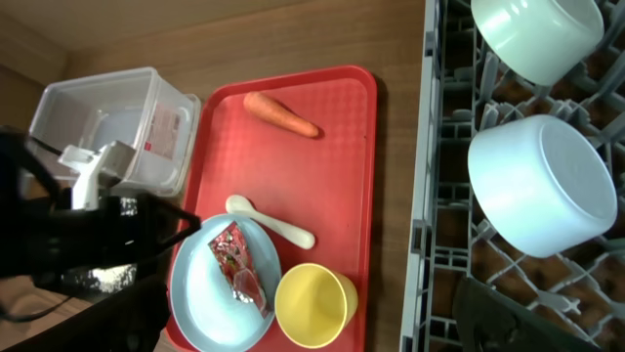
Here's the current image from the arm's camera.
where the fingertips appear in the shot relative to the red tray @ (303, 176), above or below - below
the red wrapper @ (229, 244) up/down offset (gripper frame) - down 20 centimeters
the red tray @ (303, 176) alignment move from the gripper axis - left 1 centimeter, down 11 centimeters
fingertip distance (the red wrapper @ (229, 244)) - 37 centimeters
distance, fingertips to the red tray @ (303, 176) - 35 centimeters
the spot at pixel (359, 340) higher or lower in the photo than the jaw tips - lower
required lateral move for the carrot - left
